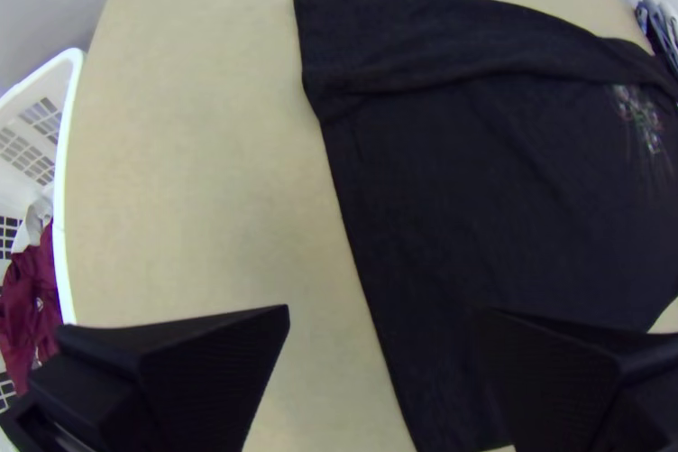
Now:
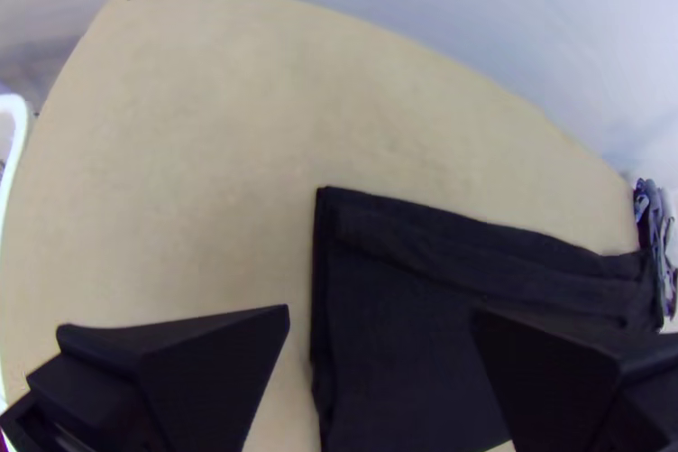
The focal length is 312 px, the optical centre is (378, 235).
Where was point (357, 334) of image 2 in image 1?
[339, 58]
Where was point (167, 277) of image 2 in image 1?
[197, 63]
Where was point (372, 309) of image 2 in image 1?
[348, 42]
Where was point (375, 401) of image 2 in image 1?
[367, 106]
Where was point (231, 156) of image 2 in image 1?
out of view
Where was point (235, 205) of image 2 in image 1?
[240, 16]
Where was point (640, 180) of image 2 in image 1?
[639, 3]
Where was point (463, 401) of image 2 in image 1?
[464, 116]
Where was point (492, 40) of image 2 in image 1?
out of view
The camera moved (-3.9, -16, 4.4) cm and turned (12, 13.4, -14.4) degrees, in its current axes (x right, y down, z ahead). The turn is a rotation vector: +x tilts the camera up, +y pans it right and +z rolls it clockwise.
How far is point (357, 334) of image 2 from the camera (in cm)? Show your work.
Same point in image 1: (339, 58)
Lens distortion: too large to triangulate
Depth by eye ≈ 18.2 cm
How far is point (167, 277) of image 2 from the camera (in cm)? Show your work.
Same point in image 1: (197, 63)
Lens distortion: too large to triangulate
Depth by eye ≈ 14.2 cm
